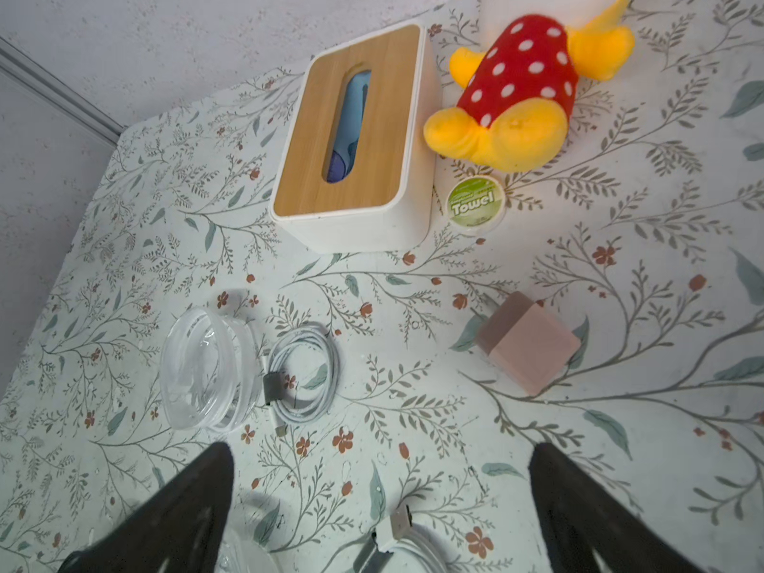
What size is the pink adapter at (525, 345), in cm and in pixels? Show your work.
True size ~ 4.3 cm
Edges: (502, 371), (553, 314)
Size in the image = sqrt((553 - 502)**2 + (371 - 314)**2) = 76 px
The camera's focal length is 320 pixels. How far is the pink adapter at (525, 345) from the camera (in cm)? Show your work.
Distance = focal length * true size / size in the image = 320 * 4.3 / 76 = 18.1 cm
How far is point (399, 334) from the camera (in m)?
0.252
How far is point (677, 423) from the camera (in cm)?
17.1
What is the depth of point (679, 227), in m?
0.201
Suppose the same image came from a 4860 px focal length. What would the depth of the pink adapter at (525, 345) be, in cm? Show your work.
Distance = focal length * true size / size in the image = 4860 * 4.3 / 76 = 275.0 cm
